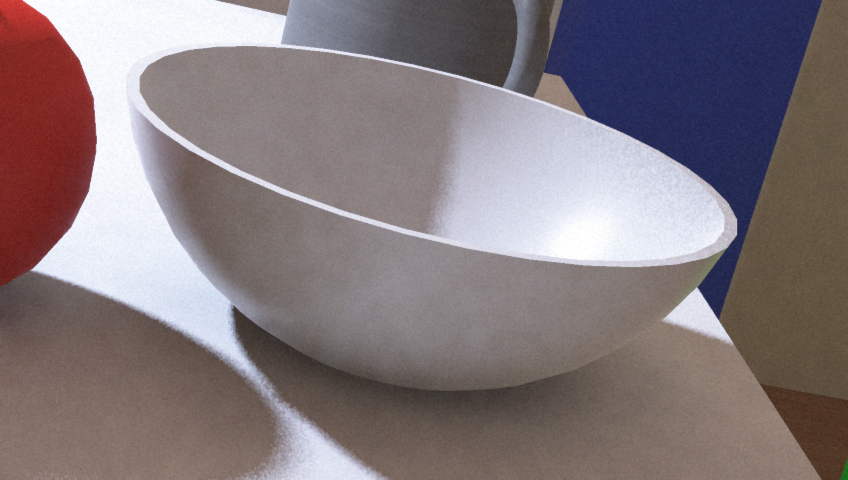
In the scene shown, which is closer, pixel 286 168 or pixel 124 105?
pixel 286 168

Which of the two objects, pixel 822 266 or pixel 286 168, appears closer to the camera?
pixel 286 168

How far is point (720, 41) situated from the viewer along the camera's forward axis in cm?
186.1

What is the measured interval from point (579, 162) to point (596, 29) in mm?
1427

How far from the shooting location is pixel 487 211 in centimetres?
44.4

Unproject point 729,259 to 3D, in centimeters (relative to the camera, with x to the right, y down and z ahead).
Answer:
(35.5, 2.3, 195.3)

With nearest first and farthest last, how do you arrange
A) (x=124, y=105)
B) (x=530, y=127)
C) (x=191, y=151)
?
1. (x=191, y=151)
2. (x=530, y=127)
3. (x=124, y=105)

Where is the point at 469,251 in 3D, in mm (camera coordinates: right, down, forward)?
(9, 2, 320)

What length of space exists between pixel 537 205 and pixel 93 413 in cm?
15.5

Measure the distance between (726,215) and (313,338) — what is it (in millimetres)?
103

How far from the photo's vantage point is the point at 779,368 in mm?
3088

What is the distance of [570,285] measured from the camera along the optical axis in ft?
1.083

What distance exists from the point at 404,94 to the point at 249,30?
0.220 metres

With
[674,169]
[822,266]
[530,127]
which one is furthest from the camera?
[822,266]

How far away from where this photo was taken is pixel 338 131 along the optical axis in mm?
444

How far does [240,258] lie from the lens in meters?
0.341

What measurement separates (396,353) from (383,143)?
0.114 m

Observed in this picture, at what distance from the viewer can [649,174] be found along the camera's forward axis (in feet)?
1.394

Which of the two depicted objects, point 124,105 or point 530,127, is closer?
point 530,127

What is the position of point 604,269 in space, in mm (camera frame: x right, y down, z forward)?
(35, 6, 331)

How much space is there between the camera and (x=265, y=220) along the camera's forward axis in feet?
1.080

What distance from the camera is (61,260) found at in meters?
0.393

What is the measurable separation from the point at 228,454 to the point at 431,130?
5.97 inches
